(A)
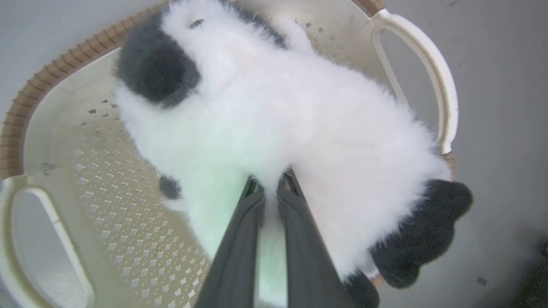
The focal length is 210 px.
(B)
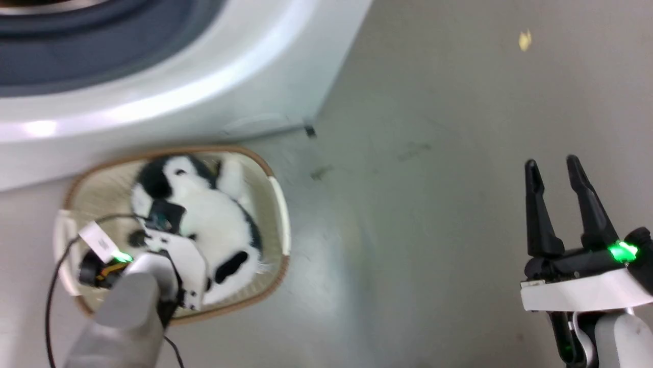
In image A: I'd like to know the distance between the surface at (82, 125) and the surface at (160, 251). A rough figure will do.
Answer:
Around 14cm.
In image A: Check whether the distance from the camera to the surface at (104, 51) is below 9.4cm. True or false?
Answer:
False.
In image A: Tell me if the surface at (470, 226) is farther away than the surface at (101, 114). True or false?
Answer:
True.
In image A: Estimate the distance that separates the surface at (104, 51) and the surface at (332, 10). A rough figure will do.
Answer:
Estimated: 21cm.
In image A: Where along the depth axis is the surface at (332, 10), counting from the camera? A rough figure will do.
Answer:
Looks like 20cm.
